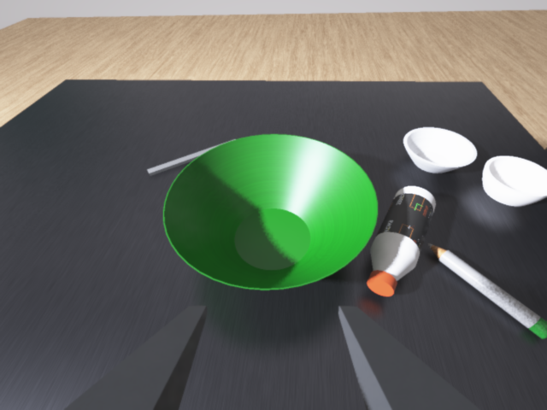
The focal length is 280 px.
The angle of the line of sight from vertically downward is 43°.
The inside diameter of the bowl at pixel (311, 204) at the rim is 25.2 centimeters.
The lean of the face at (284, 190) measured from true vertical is 41°.
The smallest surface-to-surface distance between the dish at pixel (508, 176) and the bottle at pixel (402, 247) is 11.3 centimeters.
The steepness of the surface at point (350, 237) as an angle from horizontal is 52°.
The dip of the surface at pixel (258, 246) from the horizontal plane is 0°.
